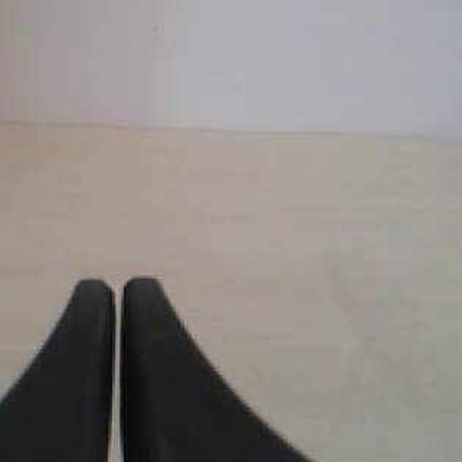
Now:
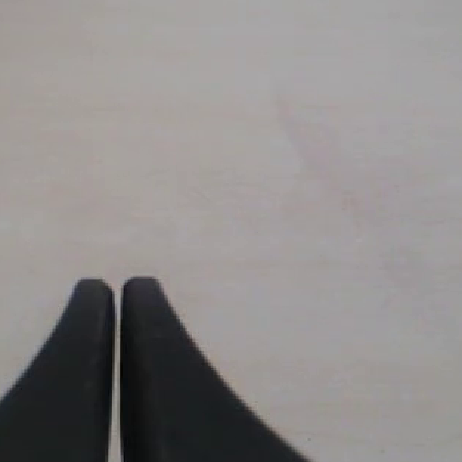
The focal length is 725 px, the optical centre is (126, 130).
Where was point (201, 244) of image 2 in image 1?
hidden
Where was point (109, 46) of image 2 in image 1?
[164, 210]
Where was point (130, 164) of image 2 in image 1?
hidden
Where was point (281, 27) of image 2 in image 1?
[331, 195]
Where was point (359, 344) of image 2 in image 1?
out of view
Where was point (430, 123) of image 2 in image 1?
out of view
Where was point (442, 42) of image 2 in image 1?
out of view
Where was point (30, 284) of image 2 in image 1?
hidden
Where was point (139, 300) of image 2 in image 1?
on the gripper
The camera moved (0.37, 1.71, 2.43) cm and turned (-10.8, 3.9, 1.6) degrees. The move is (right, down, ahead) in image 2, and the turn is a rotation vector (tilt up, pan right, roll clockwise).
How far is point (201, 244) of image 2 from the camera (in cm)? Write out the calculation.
Match in image 1: hidden, so can't triangulate
Estimated depth ≈ 37.5 cm
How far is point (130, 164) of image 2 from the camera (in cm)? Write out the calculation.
Match in image 1: hidden, so can't triangulate
Estimated depth ≈ 42.7 cm
